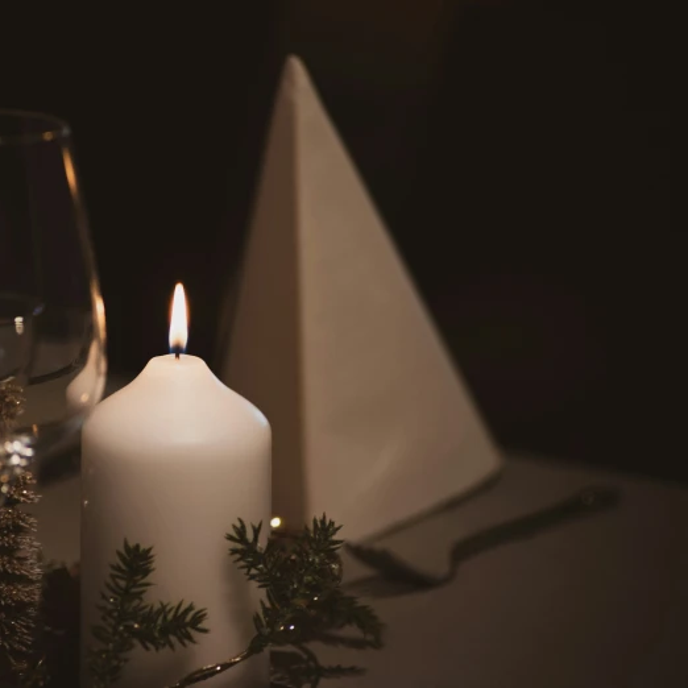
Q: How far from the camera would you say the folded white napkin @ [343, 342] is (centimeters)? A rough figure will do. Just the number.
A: 85
